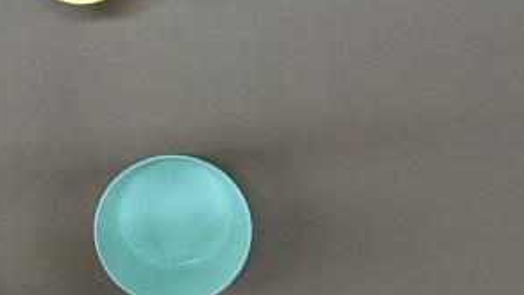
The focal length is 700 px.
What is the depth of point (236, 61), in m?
0.556
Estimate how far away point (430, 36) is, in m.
0.554
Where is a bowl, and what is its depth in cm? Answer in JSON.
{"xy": [170, 220], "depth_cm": 57.1}
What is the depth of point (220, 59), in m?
0.556
